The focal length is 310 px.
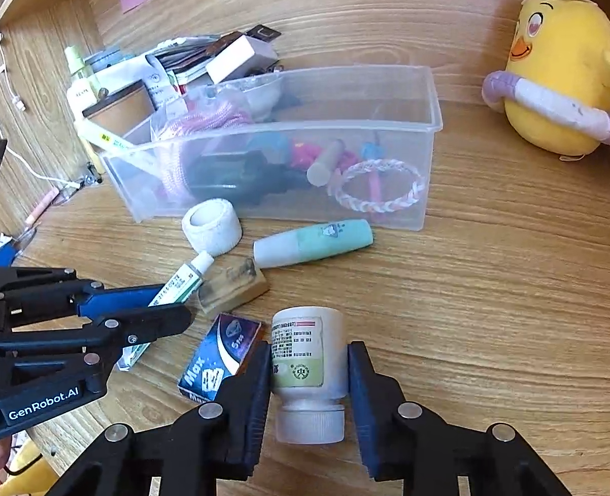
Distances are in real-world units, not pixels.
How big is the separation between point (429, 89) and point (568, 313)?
0.553 feet

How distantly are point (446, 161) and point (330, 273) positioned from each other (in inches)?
6.27

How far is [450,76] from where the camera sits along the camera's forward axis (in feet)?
1.10

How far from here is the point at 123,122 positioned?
31.5 cm

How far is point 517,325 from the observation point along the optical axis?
13.0 cm

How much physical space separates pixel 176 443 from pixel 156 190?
8.69 inches

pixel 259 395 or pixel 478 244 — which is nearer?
pixel 259 395

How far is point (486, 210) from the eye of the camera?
7.69 inches

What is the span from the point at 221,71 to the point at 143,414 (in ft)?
1.28

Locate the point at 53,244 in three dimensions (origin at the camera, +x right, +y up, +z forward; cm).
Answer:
(-31.3, 1.2, 29.7)

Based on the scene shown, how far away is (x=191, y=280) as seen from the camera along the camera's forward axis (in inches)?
6.47

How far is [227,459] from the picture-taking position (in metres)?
0.06

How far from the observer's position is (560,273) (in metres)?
0.14

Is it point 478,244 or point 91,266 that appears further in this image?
point 91,266

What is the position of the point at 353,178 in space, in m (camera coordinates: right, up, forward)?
(0.028, 0.041, 0.180)

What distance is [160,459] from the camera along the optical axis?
59 mm

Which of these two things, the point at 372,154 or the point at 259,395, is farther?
the point at 372,154
